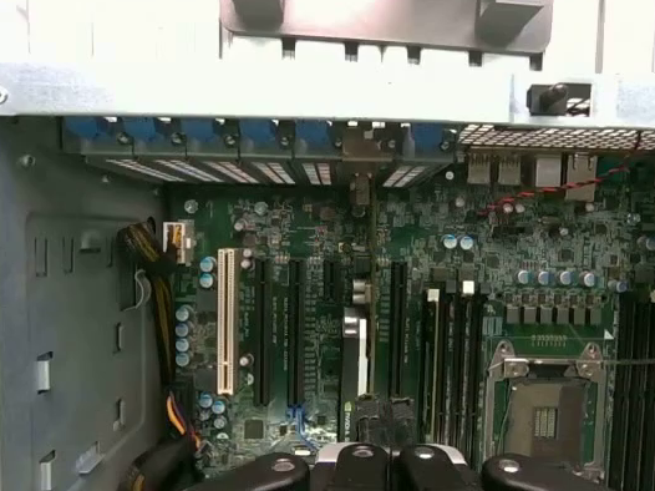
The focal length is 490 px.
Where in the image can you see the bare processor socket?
[541, 418]

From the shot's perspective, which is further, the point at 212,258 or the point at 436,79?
the point at 212,258

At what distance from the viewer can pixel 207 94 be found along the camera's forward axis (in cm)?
14.7

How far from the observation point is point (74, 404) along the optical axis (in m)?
0.202

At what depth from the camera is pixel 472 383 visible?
0.294 meters

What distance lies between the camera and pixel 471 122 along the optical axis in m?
0.147

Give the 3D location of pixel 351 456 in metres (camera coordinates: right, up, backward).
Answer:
(0.005, -0.046, -0.105)

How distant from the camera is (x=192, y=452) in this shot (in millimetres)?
250

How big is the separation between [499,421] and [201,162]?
0.758ft

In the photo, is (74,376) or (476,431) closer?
(74,376)

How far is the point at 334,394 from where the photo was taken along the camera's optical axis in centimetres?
29.8

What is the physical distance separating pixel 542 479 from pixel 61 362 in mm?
177

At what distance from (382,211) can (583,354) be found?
0.153 metres

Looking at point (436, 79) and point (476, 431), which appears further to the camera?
point (476, 431)

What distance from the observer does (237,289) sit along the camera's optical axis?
0.961ft

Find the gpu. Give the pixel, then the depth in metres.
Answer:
(355, 360), 0.230 metres

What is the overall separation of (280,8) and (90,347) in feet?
0.704

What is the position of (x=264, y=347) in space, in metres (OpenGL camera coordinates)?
(-0.037, -0.061, -0.292)

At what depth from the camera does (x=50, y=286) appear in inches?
7.31
